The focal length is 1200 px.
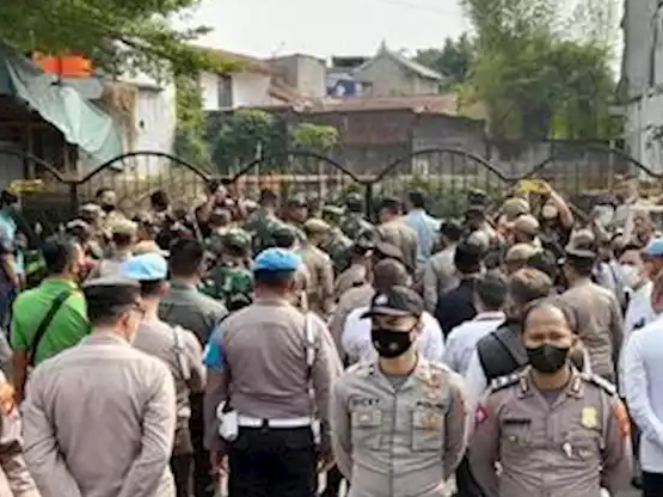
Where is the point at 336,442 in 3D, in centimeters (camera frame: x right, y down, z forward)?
(2, 80, 491)

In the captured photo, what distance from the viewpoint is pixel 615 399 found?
178 inches

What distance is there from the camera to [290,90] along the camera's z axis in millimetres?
71047

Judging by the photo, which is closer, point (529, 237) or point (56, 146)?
point (529, 237)

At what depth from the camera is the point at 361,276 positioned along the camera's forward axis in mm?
7971

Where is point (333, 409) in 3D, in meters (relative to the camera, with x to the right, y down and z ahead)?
(0.01, 0.66, 4.90)

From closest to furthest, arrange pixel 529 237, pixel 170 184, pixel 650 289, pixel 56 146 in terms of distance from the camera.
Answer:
pixel 650 289 < pixel 529 237 < pixel 170 184 < pixel 56 146

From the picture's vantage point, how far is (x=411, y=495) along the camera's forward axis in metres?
4.63

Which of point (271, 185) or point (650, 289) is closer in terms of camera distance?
point (650, 289)

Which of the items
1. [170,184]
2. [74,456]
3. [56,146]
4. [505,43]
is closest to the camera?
[74,456]

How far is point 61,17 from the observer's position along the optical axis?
1927cm

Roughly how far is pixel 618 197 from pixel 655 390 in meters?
10.3

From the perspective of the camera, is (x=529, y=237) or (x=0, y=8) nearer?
(x=529, y=237)

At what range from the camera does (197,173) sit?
49.6 feet

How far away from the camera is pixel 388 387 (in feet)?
15.6

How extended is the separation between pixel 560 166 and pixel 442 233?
63.1ft

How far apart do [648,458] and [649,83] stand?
122ft

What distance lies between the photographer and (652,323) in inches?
224

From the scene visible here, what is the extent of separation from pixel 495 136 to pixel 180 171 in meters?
27.3

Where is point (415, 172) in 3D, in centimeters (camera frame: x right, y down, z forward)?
(165, -148, 2357)

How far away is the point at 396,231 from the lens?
1005cm

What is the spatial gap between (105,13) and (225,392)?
14.8 m

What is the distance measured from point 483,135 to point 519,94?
20.6 feet
